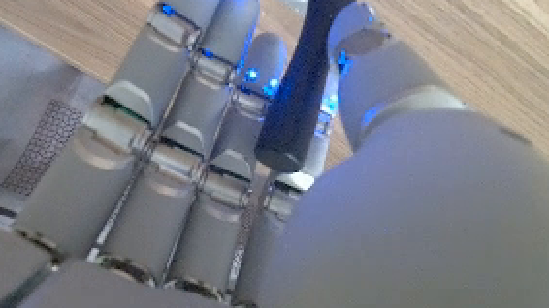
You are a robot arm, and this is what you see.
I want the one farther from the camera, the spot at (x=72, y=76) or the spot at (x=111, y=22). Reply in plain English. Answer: The spot at (x=72, y=76), I'd say.
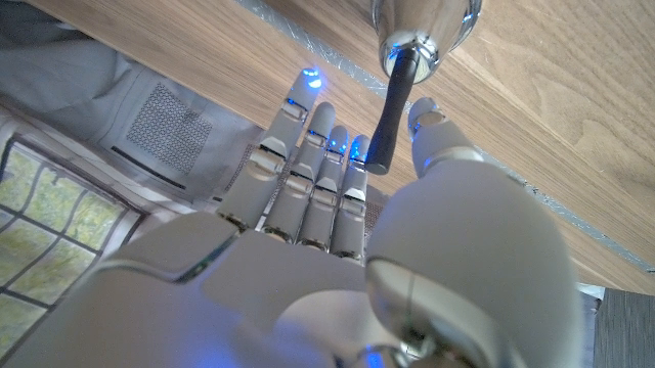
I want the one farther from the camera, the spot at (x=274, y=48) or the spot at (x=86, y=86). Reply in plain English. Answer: The spot at (x=86, y=86), I'd say.
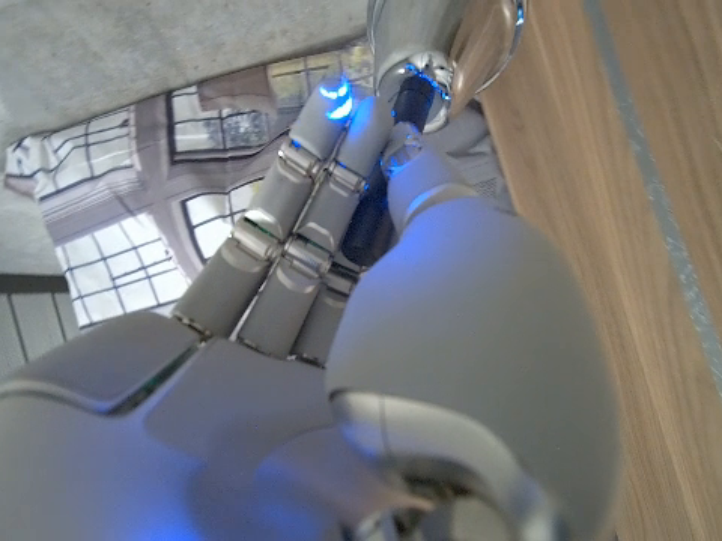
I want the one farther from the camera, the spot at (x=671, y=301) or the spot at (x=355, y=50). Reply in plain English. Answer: The spot at (x=355, y=50), I'd say.
